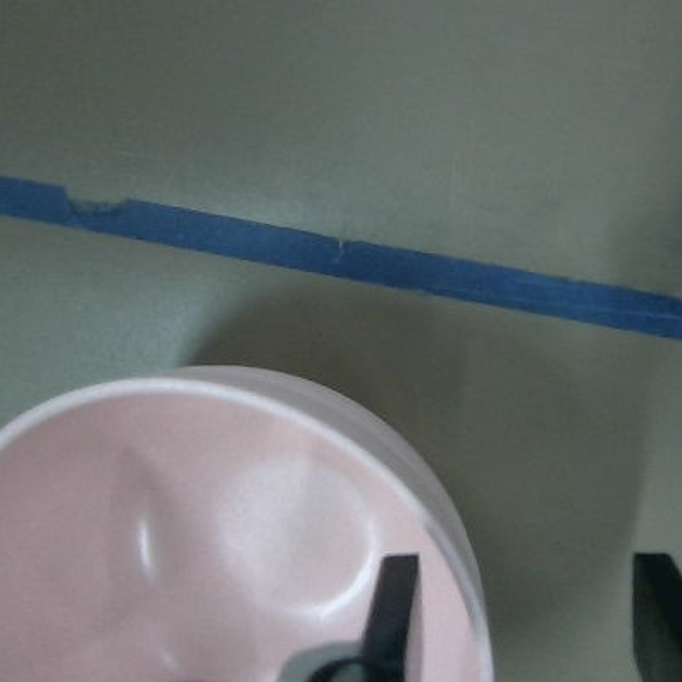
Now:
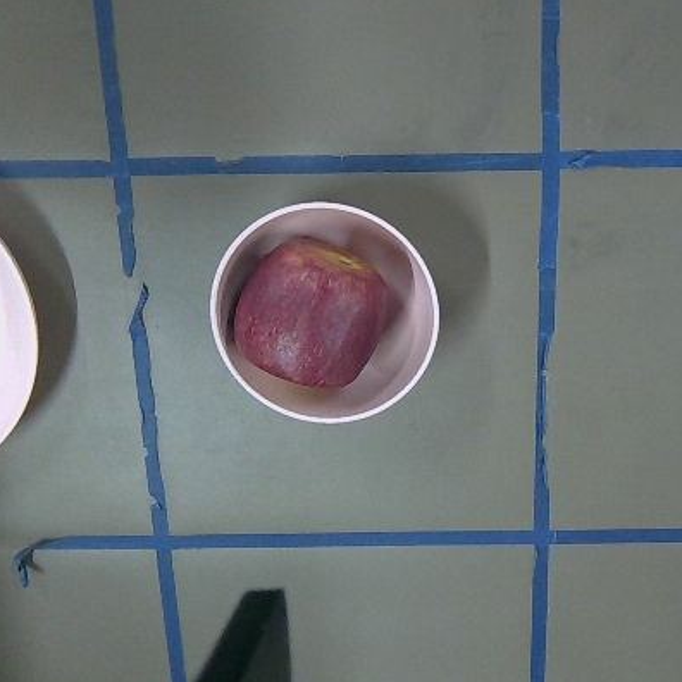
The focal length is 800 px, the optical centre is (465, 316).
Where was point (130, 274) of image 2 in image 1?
out of view
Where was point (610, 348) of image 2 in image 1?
out of view
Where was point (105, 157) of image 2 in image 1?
out of view
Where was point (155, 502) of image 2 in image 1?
out of view
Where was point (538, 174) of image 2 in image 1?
out of view
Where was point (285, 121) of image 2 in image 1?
[226, 136]
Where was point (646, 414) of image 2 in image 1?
out of view
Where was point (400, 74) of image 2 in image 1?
[515, 76]
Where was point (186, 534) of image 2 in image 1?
out of view
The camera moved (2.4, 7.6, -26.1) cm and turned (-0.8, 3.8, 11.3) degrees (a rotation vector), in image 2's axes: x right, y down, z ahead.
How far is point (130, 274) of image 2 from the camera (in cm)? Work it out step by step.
Same point in image 1: out of view, so can't triangulate
Estimated depth ≈ 46.6 cm
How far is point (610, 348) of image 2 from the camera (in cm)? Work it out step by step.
Same point in image 1: out of view, so can't triangulate
Estimated depth ≈ 47.9 cm
